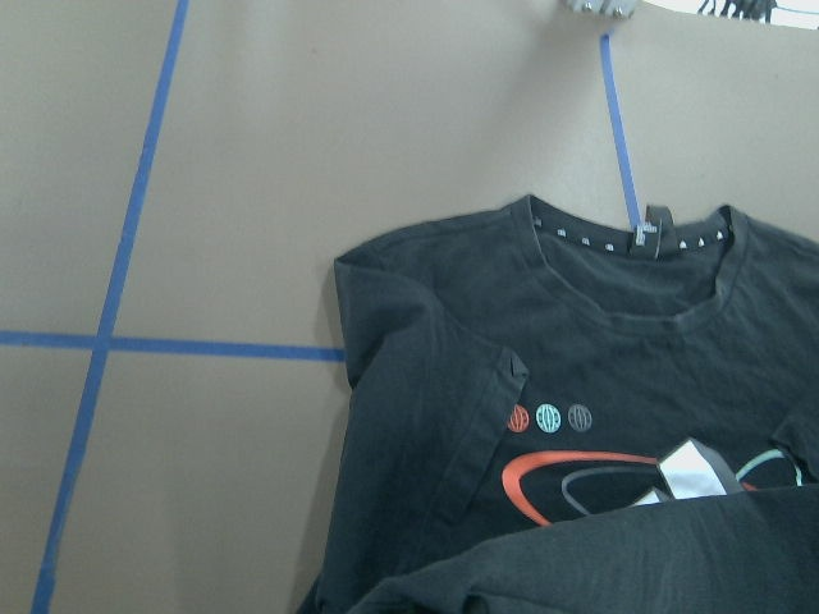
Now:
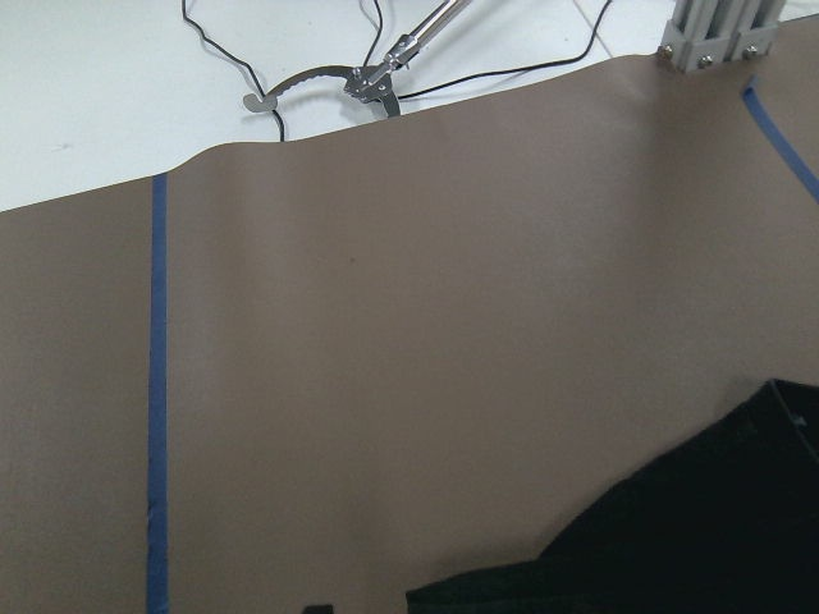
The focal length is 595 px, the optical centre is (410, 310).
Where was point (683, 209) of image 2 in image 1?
[530, 92]
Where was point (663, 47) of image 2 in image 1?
out of view
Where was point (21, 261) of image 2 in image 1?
out of view
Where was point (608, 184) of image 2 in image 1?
[492, 63]
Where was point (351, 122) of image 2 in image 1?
out of view
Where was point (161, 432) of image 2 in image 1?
[158, 112]
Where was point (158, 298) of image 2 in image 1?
[173, 33]
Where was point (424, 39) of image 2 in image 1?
out of view
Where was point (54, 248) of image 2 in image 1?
out of view
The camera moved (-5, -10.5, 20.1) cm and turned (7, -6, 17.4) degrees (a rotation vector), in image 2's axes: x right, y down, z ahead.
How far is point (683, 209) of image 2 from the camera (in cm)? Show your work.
In image 1: (530, 92)
Lens distortion: small
Without the rotation = (530, 92) rotated by (-7, 6, -17.4) degrees = (530, 132)
Parallax in x = 530 − 683 = -153 px
Pixels from centre = 530 − 410 = 120 px
Depth = (focal length × move right − pixels from centre × move ahead) / parallax = (595 × (-5) − 120 × 20.1) / (-153) = (-2975 − 2412) / (-153) = -5387 / (-153) = 35.2 cm
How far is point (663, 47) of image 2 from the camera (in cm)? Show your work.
In image 1: out of view, so can't triangulate
Depth ≈ 41.7 cm
